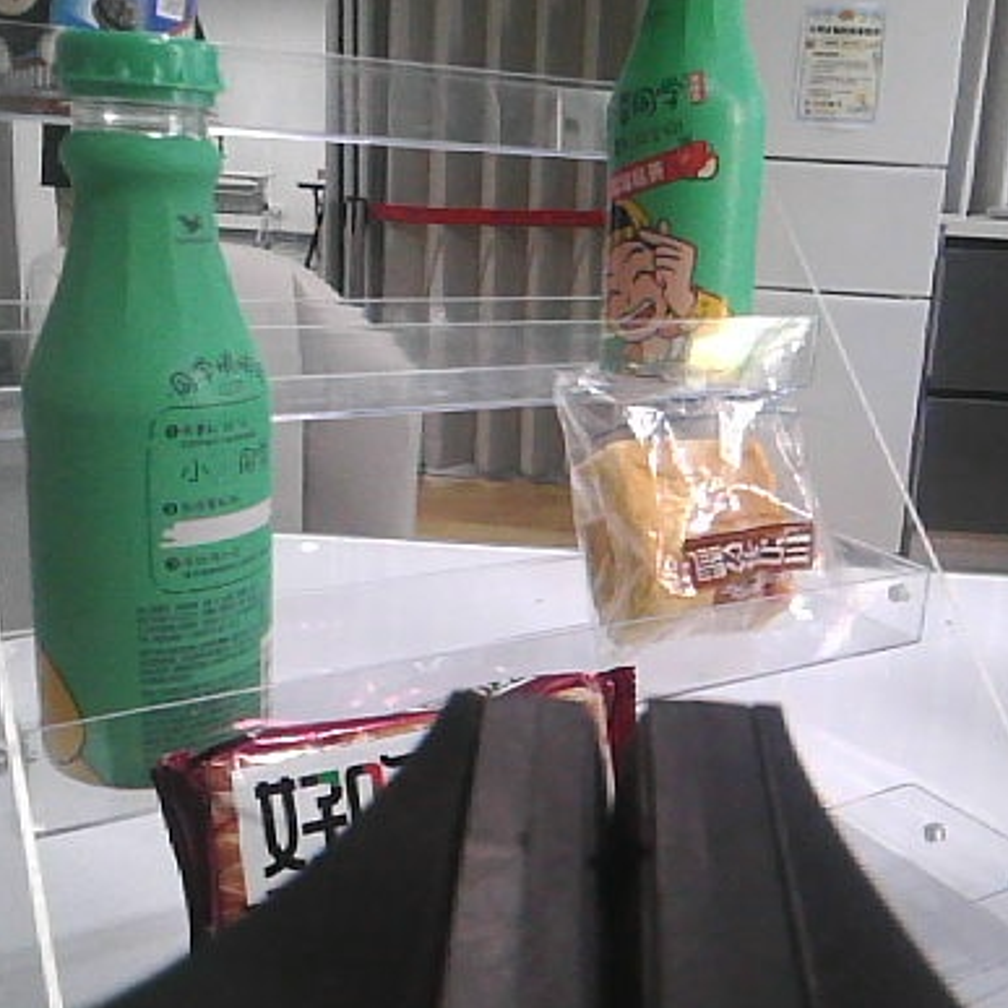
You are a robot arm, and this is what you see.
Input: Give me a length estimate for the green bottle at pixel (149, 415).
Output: 197 mm
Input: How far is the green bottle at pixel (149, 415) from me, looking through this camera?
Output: 335 mm
